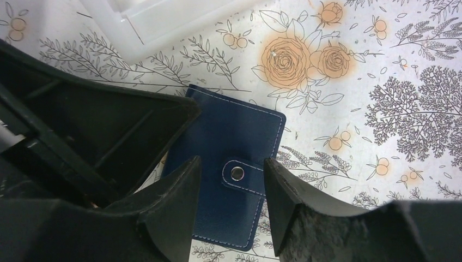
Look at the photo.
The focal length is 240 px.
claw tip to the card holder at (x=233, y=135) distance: 0.03 metres
